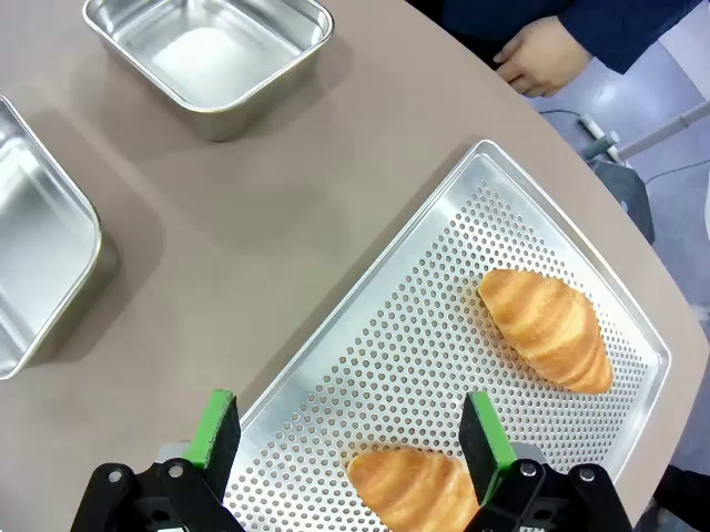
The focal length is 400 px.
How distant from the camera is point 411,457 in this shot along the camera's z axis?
0.784 ft

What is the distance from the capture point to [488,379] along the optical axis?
0.925 ft

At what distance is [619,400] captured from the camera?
1.005ft

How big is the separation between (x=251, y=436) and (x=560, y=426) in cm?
24.4

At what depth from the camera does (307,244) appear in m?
0.27

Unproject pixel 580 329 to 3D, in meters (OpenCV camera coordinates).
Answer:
(0.156, 0.039, 0.247)

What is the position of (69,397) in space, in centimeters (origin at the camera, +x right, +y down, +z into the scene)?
(-19.9, 8.6, 22.0)

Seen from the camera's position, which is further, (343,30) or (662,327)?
(662,327)

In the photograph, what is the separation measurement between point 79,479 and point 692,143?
2744mm

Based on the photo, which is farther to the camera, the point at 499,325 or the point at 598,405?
the point at 598,405

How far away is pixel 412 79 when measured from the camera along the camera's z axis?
0.31 meters

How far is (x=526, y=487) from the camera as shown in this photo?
0.263 ft

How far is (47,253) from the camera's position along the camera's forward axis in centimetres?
22.7

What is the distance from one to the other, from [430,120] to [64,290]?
304 mm

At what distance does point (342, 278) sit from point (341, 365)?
58 mm

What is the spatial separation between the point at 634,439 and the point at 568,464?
85mm

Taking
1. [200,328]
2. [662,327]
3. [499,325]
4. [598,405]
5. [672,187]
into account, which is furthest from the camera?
[672,187]

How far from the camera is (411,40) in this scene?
313 millimetres

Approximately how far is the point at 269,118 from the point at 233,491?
265mm

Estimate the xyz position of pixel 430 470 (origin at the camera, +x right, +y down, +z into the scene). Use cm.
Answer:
(4.8, 12.4, 23.1)

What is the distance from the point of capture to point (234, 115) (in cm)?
23.2

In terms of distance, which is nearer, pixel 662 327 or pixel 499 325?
pixel 499 325

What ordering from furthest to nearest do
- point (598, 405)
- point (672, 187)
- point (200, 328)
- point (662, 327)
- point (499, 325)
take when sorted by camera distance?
point (672, 187) > point (662, 327) > point (598, 405) > point (499, 325) > point (200, 328)
